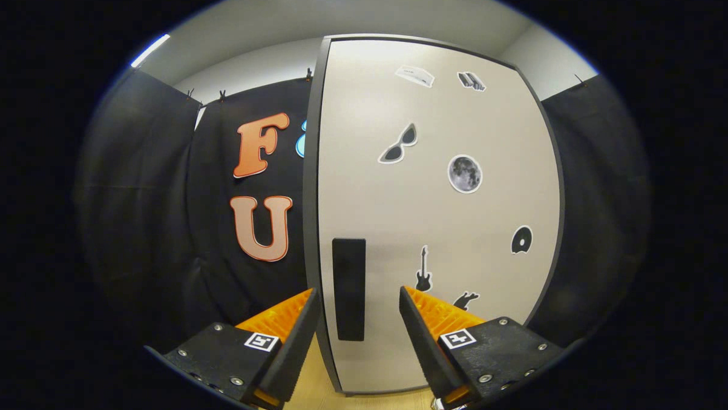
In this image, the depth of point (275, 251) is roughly 74.7 cm.
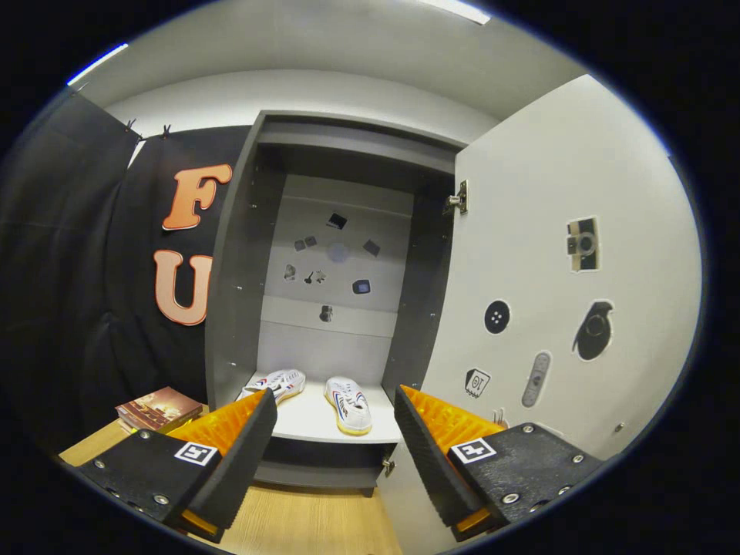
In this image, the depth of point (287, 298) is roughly 60.6 cm.
